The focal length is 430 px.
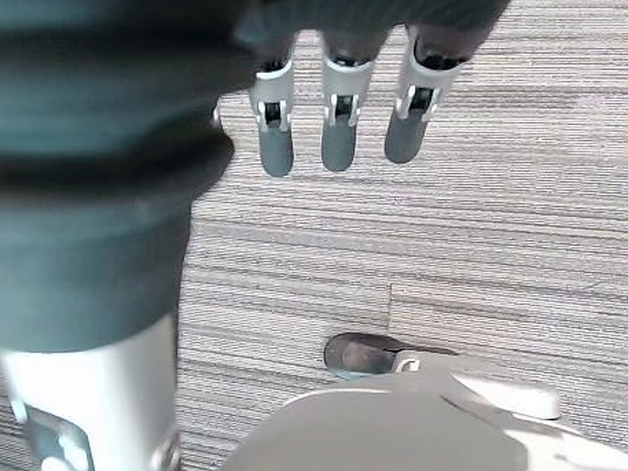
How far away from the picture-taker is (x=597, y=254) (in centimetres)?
57.6

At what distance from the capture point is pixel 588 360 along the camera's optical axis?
0.55m

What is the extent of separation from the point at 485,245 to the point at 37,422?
1.902 feet

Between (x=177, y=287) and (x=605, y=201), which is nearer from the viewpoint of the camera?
(x=177, y=287)

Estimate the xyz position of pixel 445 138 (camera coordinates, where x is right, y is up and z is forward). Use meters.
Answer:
(0.168, 0.124, 0.615)

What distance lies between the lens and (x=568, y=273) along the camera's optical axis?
0.57 meters

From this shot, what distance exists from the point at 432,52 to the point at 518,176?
51.4cm

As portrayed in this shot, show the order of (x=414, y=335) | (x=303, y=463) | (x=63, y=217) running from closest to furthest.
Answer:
(x=63, y=217), (x=303, y=463), (x=414, y=335)

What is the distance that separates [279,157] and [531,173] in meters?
0.49

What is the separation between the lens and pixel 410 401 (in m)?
0.13

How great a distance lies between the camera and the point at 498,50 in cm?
63.4

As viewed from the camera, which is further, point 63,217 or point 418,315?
point 418,315

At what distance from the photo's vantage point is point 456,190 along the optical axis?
23.61 inches

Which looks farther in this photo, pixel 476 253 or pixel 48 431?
pixel 476 253

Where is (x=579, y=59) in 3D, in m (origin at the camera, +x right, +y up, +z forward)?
(0.326, 0.216, 0.623)

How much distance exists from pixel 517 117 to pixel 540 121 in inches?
1.08

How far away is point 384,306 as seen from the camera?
572 mm

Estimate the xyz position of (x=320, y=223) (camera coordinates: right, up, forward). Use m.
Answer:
(0.008, 0.016, 0.601)

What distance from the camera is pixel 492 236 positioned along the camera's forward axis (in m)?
0.58

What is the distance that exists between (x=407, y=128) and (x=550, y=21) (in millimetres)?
565

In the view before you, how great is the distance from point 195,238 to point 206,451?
294 mm

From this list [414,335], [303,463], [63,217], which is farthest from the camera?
[414,335]

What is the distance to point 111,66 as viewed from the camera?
4.4 cm
